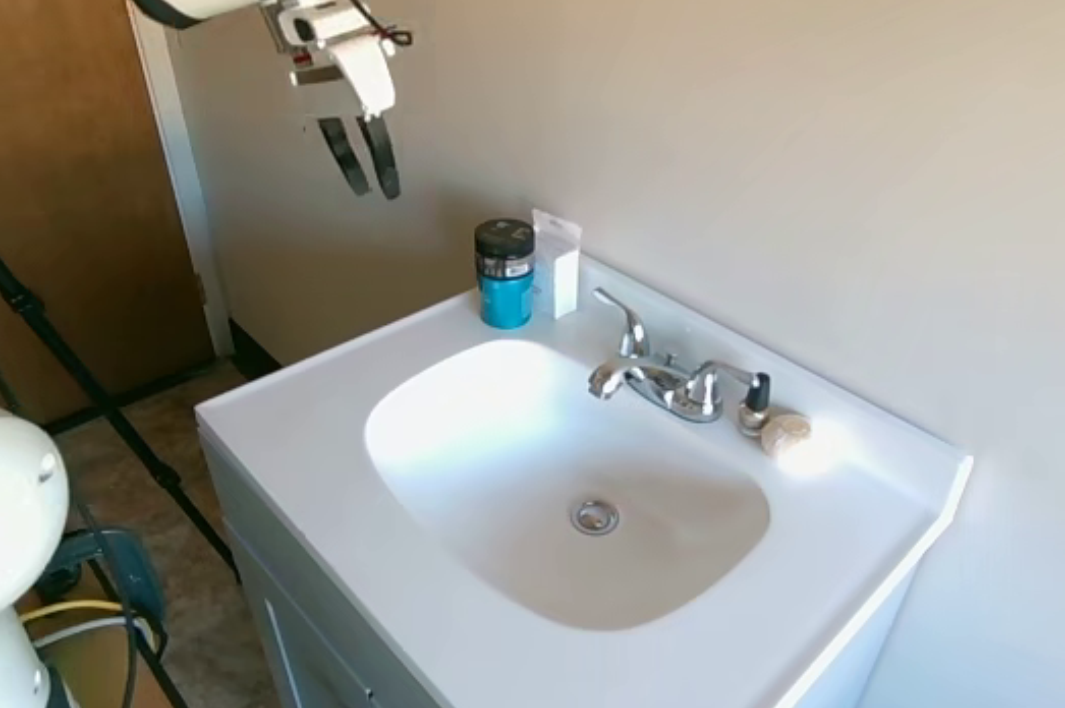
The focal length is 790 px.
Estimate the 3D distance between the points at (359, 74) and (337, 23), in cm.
5.2
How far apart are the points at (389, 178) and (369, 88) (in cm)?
11.3
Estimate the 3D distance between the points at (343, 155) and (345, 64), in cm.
17.0
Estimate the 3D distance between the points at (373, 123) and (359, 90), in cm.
5.8
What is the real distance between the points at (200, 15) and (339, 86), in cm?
14.1
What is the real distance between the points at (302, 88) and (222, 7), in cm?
17.3
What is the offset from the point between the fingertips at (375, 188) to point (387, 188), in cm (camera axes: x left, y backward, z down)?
-2.4, 4.0, 0.8
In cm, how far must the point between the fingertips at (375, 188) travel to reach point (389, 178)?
5.1
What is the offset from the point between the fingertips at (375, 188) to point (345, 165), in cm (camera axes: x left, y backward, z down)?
4.0, -1.3, -3.0
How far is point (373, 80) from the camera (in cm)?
81.3
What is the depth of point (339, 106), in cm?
85.5
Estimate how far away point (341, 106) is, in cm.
85.1
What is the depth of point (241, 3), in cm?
74.8
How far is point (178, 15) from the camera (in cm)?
73.6
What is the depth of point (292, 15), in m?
0.806
